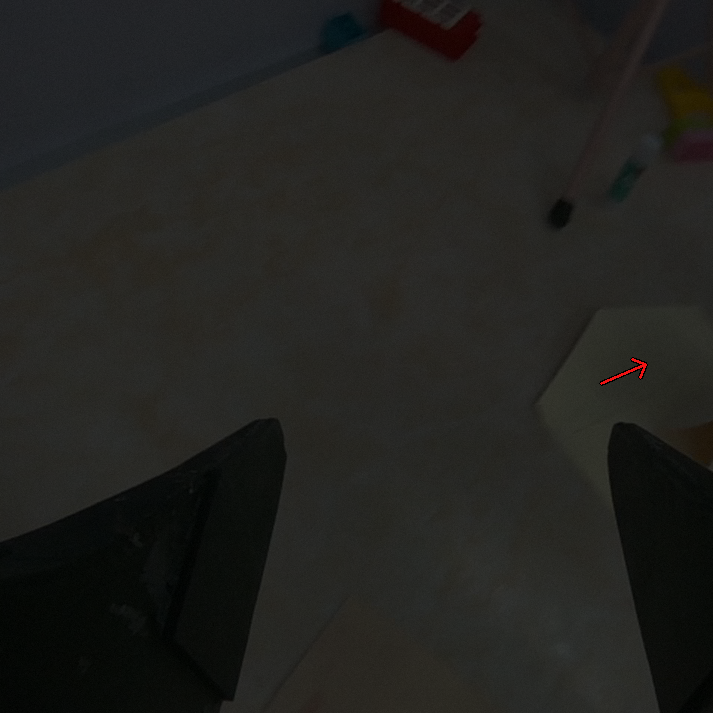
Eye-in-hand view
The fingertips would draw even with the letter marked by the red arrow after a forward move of 10.6 inches.
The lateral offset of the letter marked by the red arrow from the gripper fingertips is 6.9 inches to the right.
